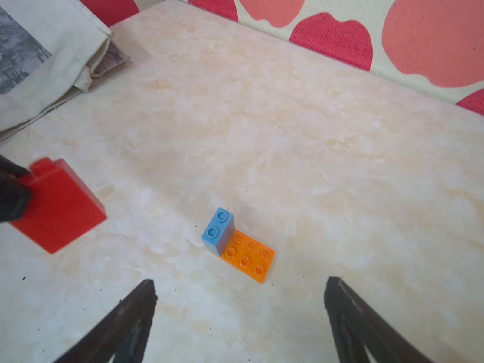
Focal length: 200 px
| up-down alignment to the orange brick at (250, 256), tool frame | 3 in down |
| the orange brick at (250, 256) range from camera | 8 in |
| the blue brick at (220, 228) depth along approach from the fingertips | 3 in |
